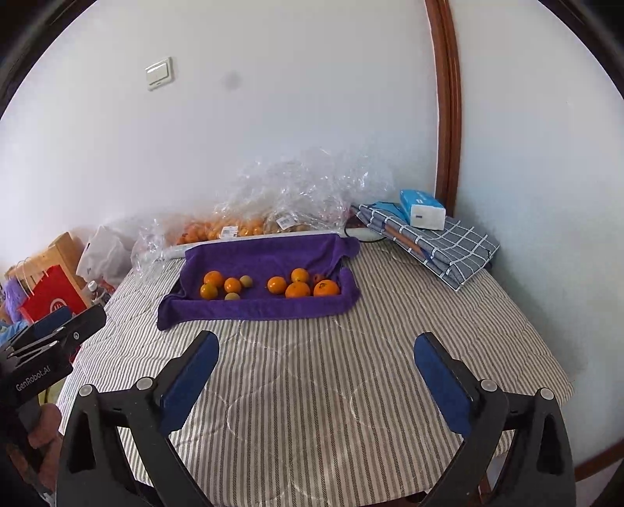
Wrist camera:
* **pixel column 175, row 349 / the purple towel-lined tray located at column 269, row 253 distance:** 0.287 metres
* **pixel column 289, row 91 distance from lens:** 0.503 metres
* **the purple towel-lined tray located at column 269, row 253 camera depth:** 0.527 metres
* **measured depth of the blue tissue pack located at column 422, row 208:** 0.500 metres
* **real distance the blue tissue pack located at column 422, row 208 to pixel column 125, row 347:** 0.687 metres
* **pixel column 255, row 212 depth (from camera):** 0.630 metres
